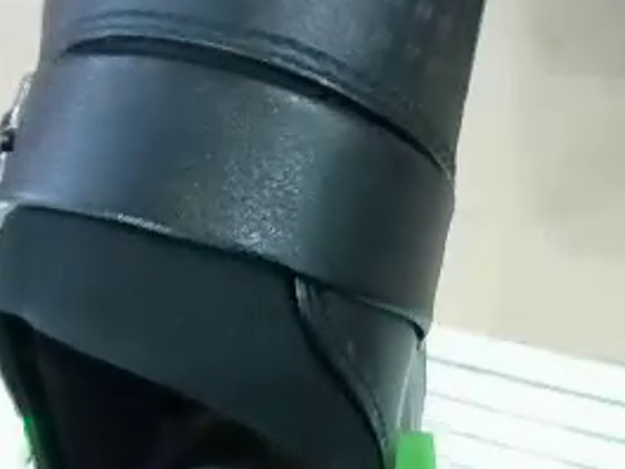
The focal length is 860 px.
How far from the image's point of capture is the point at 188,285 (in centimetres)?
9.9

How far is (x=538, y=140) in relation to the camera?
372 mm

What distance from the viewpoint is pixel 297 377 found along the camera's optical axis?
0.336 feet

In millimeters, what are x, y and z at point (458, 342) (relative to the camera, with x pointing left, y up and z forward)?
(-101, -75, 592)

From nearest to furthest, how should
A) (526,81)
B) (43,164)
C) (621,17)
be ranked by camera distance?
(43,164) → (621,17) → (526,81)

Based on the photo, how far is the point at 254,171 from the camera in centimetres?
9.9

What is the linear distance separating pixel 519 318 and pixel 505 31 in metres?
0.140

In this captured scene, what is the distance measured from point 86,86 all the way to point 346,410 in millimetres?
52

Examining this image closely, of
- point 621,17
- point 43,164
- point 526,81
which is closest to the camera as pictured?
point 43,164

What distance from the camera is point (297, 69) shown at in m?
0.102

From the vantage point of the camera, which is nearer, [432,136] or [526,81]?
[432,136]

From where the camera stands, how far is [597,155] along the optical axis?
14.21 inches

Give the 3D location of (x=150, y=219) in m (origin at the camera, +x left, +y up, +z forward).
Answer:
(0.019, 0.002, 0.097)

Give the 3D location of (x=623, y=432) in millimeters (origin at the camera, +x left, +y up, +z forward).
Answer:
(-212, -136, 552)

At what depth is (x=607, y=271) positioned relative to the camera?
37.8 cm

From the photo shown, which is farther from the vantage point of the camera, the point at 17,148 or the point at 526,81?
the point at 526,81

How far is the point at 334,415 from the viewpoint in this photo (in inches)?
4.15

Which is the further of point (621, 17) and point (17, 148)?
point (621, 17)

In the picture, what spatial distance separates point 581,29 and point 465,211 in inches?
4.12

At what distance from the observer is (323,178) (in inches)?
4.04

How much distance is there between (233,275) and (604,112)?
0.292 metres

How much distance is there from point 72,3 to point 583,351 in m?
0.342
